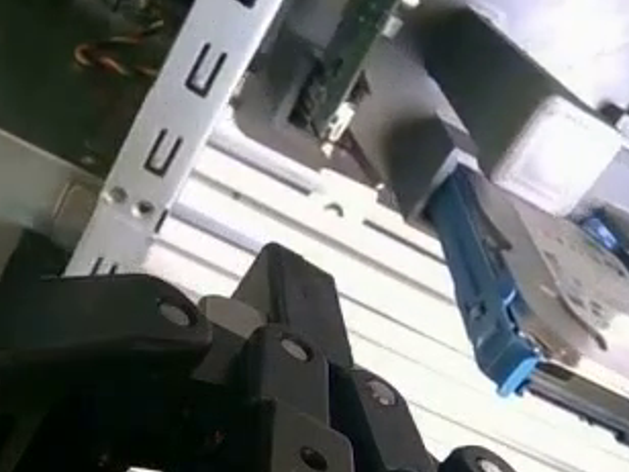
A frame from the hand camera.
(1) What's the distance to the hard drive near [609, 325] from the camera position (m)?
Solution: roughly 0.285 meters
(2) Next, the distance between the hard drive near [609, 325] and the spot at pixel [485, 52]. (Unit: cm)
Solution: roughly 10.5 centimeters
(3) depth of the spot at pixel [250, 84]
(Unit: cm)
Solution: roughly 35.7 centimeters
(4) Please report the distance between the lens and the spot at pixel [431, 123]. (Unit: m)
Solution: roughly 0.359 meters
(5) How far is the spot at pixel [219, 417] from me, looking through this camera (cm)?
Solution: roughly 10.0 centimeters
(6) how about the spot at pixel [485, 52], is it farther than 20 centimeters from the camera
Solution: yes
